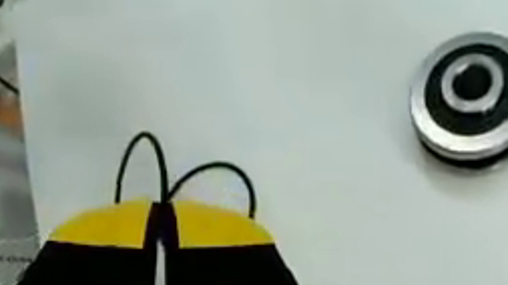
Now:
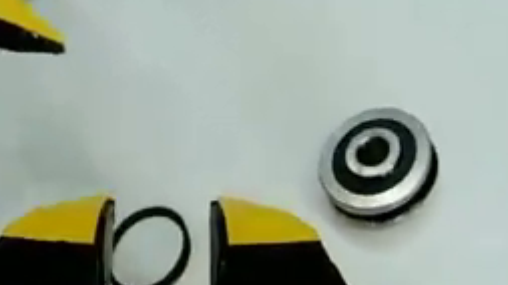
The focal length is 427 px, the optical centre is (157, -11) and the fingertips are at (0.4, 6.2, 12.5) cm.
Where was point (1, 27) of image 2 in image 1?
out of view
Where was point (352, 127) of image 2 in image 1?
[446, 53]
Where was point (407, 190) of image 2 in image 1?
out of view
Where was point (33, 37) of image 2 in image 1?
out of view
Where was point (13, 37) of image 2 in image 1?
out of view
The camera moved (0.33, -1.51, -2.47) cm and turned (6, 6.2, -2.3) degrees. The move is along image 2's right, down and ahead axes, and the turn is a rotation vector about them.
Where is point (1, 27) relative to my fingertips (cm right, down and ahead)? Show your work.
Match in image 1: out of view, so can't triangulate
Depth by eye ≈ 19.5 cm
Right of the camera ≈ -7.5 cm
Down from the camera ≈ 1.8 cm
Offset = (right, down, depth) − fingertips = (-7.5, 1.8, 19.5) − (0.4, 6.2, 12.5) = (-7.9, -4.4, 7.0) cm
Between the fingers? no
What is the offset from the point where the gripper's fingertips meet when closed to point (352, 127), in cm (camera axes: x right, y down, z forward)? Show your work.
Match in image 1: (446, 53)
Lens distortion: too large to triangulate
Depth by eye ≈ 14.0 cm
Right of the camera ≈ 7.2 cm
Down from the camera ≈ 5.1 cm
Offset = (right, down, depth) − fingertips = (7.2, 5.1, 14.0) − (0.4, 6.2, 12.5) = (6.8, -1.1, 1.5) cm
Between the fingers? no
